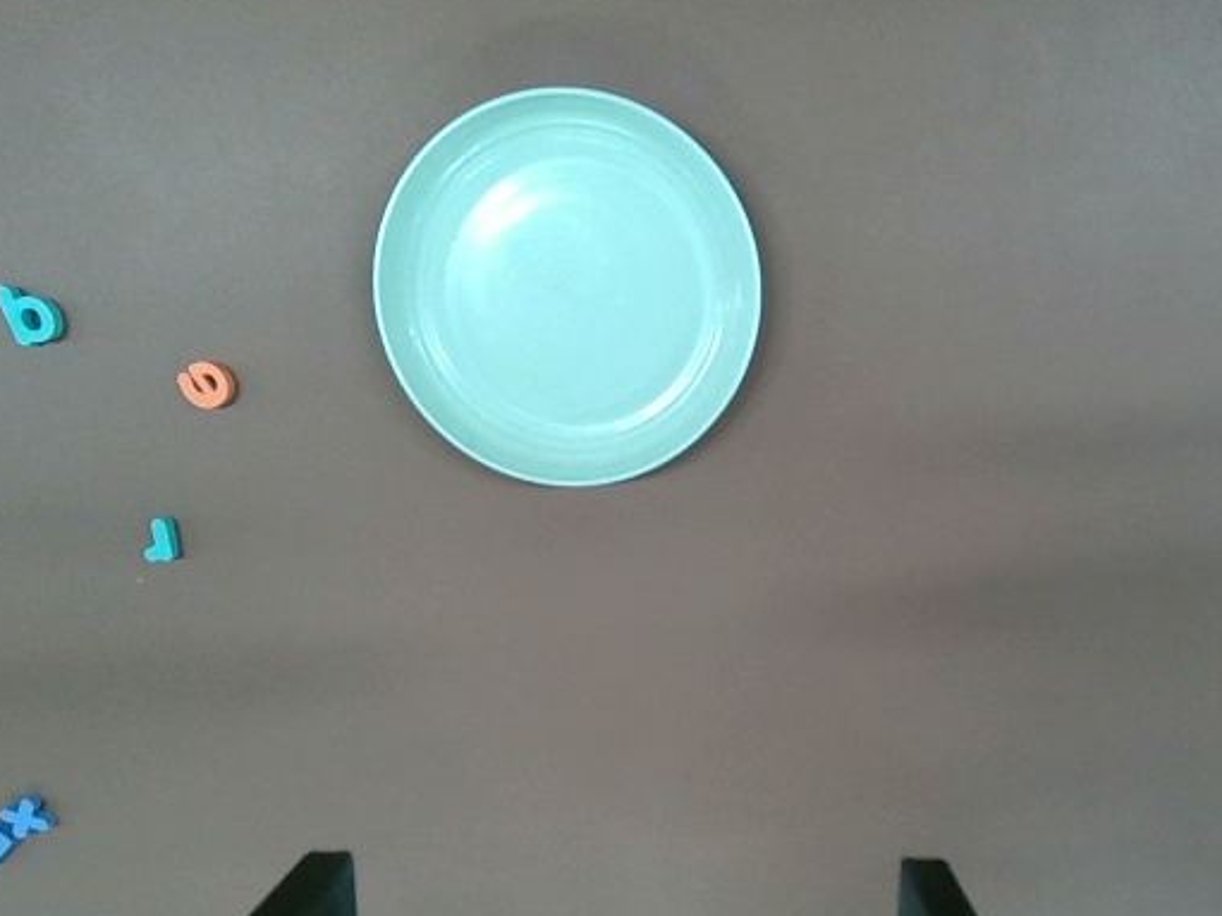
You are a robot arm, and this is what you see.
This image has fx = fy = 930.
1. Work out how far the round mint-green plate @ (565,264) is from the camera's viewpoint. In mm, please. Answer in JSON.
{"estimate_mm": 489}
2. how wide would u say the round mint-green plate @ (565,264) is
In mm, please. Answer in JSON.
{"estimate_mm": 198}
